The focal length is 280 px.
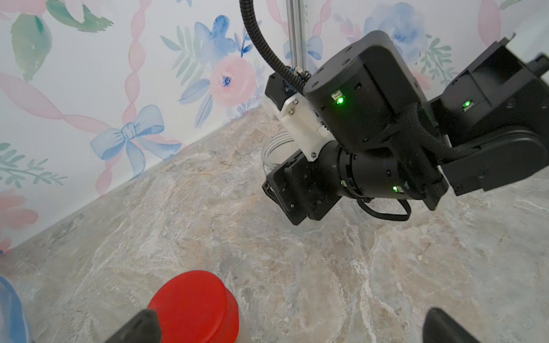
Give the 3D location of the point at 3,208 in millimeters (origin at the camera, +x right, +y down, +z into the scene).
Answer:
(-436, 54, 477)

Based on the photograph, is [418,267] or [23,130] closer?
[418,267]

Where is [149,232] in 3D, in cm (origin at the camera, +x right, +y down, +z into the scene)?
(-19.8, 9.0, 45.8)

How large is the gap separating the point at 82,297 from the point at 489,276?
52.5 cm

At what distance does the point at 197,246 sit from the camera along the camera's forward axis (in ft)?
1.391

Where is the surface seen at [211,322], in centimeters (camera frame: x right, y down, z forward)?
(-4.5, 10.2, 20.7)

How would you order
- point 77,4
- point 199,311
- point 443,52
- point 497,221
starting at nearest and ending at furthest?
point 199,311, point 497,221, point 77,4, point 443,52

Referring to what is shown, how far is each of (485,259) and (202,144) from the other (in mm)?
548

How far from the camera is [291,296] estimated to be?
0.346 m

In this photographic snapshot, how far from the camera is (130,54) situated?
0.529 m

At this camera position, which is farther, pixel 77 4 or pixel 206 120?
pixel 206 120

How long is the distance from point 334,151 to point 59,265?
1.439ft

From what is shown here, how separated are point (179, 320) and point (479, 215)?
1.371 feet

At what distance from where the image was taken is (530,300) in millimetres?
300

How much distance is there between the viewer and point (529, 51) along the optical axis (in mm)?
158

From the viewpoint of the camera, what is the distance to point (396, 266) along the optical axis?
35.4 centimetres

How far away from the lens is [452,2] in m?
0.499

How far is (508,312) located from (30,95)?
71.0cm

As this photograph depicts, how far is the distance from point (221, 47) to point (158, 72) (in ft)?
0.526

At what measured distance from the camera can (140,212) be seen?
1.624 feet

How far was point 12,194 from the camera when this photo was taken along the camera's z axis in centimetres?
48.0

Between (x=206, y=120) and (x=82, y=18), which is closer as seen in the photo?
(x=82, y=18)

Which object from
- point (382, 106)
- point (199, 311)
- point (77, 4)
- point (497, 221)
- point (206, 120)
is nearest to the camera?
point (382, 106)
